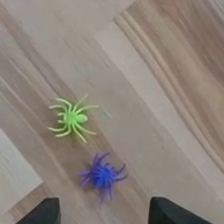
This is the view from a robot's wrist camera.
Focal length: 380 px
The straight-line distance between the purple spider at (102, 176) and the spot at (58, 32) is 4 inches.
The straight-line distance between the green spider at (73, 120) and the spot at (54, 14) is 3 inches.
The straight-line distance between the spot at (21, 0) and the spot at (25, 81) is 2 inches.
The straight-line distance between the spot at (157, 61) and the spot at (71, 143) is 3 inches.
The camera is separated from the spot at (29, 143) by 10 inches.
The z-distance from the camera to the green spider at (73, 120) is 10 inches.
